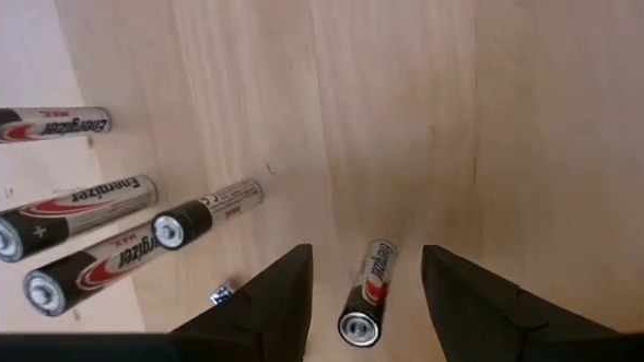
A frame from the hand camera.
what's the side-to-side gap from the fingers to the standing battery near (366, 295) 0.4 centimeters to the left to line up with the standing battery near (366, 295).
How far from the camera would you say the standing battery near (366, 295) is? I'd estimate 8.6 centimeters.
